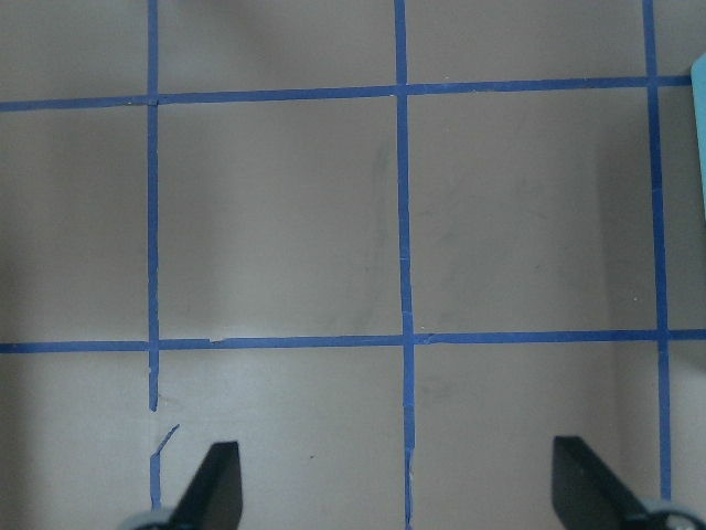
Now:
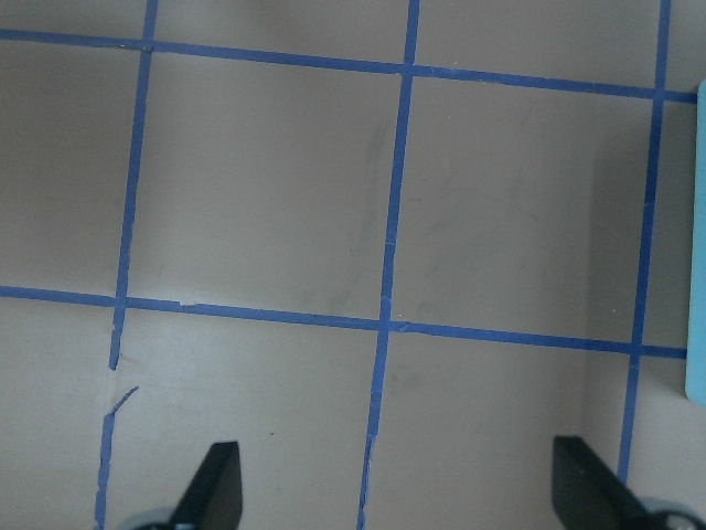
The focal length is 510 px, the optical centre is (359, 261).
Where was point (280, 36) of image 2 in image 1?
[276, 75]
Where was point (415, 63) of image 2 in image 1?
[408, 83]
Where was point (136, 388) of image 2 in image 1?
[177, 426]
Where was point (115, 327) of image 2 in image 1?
[151, 370]
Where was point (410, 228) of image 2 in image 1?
[423, 241]
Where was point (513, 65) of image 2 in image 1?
[504, 72]
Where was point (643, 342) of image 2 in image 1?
[669, 327]
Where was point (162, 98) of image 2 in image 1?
[172, 147]
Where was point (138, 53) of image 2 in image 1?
[145, 108]
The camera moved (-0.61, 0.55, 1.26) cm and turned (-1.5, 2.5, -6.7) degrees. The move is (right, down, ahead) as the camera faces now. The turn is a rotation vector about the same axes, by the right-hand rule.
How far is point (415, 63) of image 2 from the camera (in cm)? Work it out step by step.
In image 1: (408, 83)
Lens distortion: small
With the camera's turn undone = (408, 83) rotated by (1.5, -2.5, 6.7) degrees = (407, 74)
Parallax in y = 74 − 63 = 11 px
Pixels from centre = 74 − 261 = -187 px
Depth = (focal length × move down − pixels from centre × move ahead) ÷ parallax = (510 × 0.55 − (-187) × 1.26) ÷ 11 = (280.5 − (-235.62)) ÷ 11 = 516.12 ÷ 11 = 46.9 cm
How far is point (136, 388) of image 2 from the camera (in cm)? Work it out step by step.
In image 1: (177, 426)
Lens distortion: small
With the camera's turn undone = (177, 426) rotated by (1.5, -2.5, 6.7) degrees = (135, 390)
Parallax in y = 390 − 388 = 2 px, too small to triangulate
Depth by eye ≈ 47.5 cm
